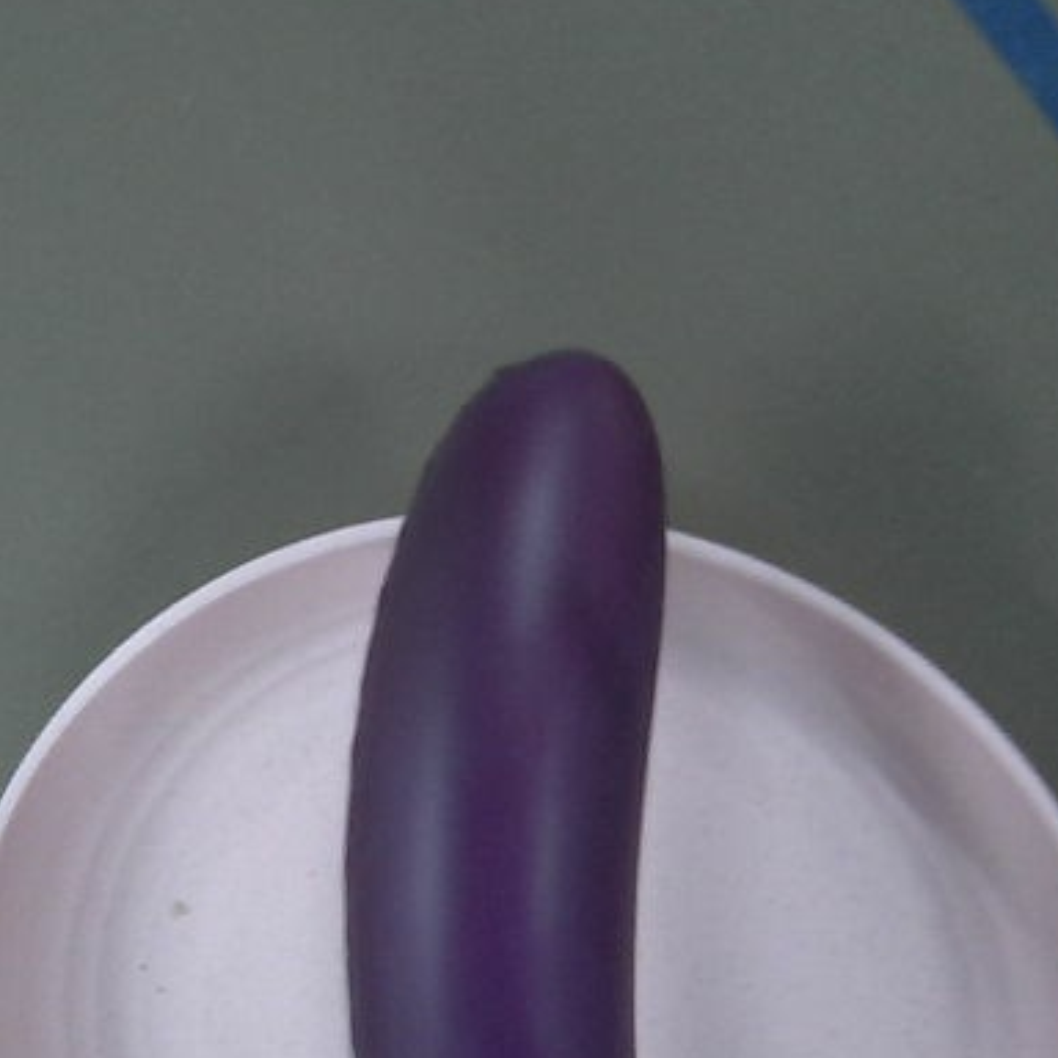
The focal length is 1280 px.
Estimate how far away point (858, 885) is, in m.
0.22
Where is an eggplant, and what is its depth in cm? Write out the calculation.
Location: (500, 742)
Edge pixels: (349, 827), (638, 833)
Size in the image = sqrt((638 - 349)**2 + (833 - 827)**2) = 289 px
Actual size ~ 3.1 cm
Distance = focal length * actual size / size in the image = 1280 * 3.1 / 289 = 13.7 cm
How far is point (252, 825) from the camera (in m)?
0.24
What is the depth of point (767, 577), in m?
0.20
